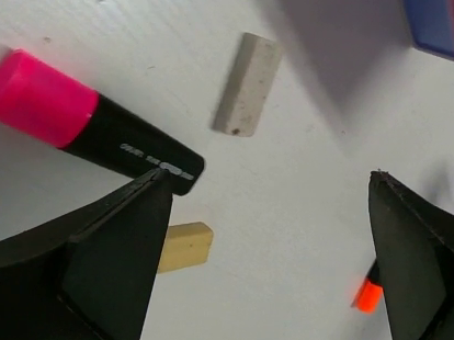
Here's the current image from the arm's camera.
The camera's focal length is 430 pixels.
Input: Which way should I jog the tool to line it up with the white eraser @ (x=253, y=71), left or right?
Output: Left, I think.
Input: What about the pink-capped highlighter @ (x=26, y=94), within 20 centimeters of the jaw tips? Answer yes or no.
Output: yes
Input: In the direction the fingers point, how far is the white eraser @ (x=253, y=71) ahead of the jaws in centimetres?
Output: Approximately 8.4 centimeters.
